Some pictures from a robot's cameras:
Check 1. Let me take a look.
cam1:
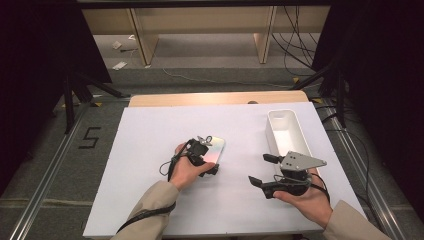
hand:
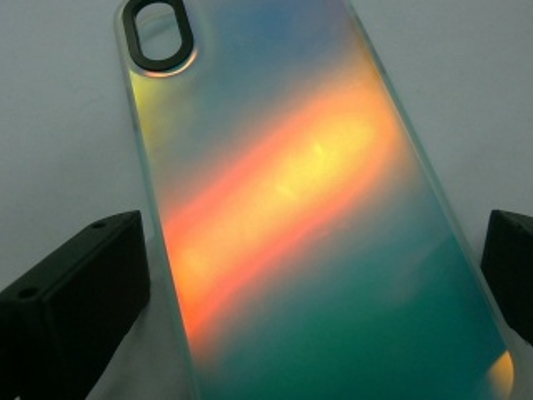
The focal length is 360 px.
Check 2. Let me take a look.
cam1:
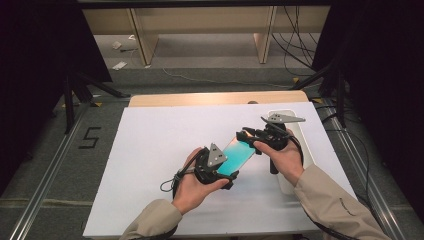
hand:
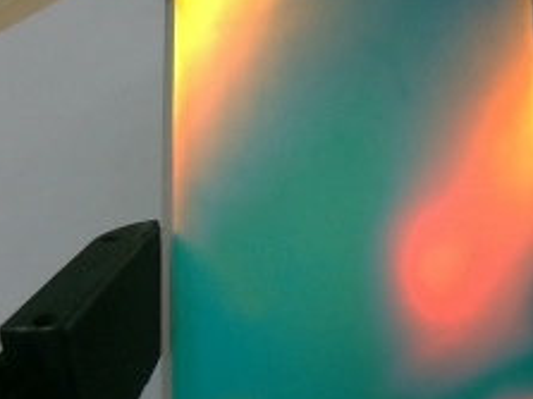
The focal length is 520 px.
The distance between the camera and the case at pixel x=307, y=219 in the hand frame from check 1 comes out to 9.9 centimeters.
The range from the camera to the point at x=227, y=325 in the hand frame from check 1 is 8.3 centimeters.
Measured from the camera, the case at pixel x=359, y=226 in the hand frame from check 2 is 9.3 centimeters away.
